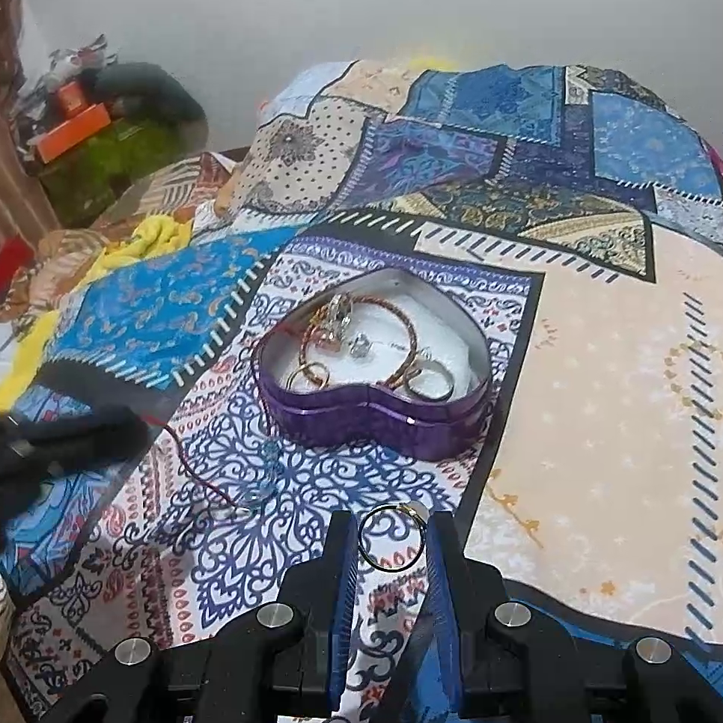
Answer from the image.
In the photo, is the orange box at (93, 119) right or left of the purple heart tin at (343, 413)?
left

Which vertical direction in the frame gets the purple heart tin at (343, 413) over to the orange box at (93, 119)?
up

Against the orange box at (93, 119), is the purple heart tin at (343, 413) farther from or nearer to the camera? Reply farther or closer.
closer

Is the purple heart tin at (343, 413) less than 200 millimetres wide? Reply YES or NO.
YES.

